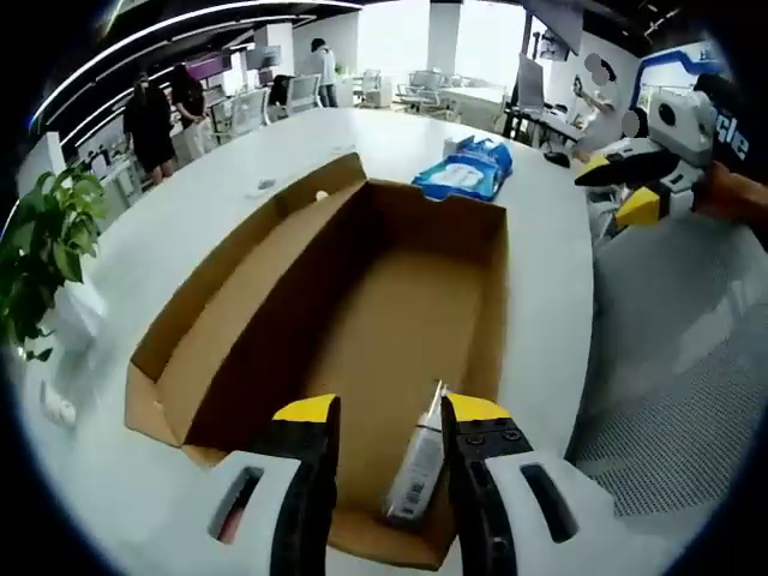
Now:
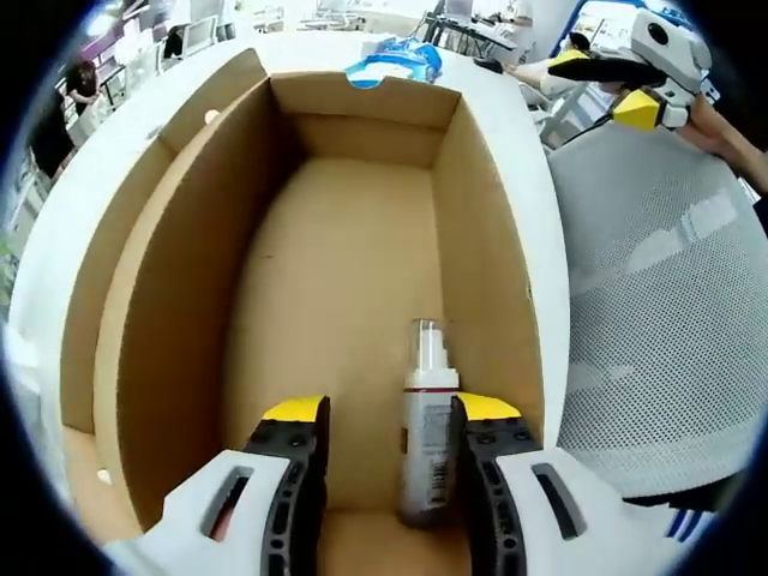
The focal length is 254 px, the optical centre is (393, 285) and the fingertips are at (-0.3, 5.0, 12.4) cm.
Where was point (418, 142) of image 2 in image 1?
[474, 246]
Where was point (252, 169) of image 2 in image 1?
[349, 247]
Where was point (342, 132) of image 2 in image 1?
[420, 227]
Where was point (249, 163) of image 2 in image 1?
[347, 243]
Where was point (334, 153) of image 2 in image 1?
[411, 244]
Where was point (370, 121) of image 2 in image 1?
[440, 223]
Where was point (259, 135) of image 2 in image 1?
[357, 222]
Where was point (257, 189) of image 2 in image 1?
[350, 261]
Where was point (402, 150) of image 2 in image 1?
[463, 251]
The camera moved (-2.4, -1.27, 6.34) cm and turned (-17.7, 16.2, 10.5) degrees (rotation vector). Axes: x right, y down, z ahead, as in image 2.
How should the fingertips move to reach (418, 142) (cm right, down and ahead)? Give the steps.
In image 1: (474, 246)
Lens distortion: noticeable, but triangulation still works here
With the camera's turn undone = (474, 246) rotated by (17.7, -16.2, -10.5) degrees = (388, 154)
Shift in x = 388 − 418 = -30 px
Pixels from centre = 388 − 393 = -5 px
Depth = (focal length × move right − pixels from centre × move ahead) ÷ shift = (254 × (-2.4) − (-5) × 6.34) ÷ (-30) = (-609.6 − (-31.7)) ÷ (-30) = -577.9 ÷ (-30) = 19.3 cm
Right of the camera ≈ 2.1 cm
Down from the camera ≈ -12.3 cm
Offset = (right, down, depth) − fingertips = (2.1, -12.3, 19.3) − (-0.3, 5.0, 12.4) = (2.4, -17.3, 6.9) cm
Between the fingers? no
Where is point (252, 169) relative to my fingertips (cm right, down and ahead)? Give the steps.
In image 1: (349, 247)
Lens distortion: too large to triangulate
Estimated depth ≈ 15.2 cm
Right of the camera ≈ -10.4 cm
Down from the camera ≈ -8.5 cm
Offset = (right, down, depth) − fingertips = (-10.4, -8.5, 15.2) − (-0.3, 5.0, 12.4) = (-10.1, -13.5, 2.8) cm
Between the fingers? no
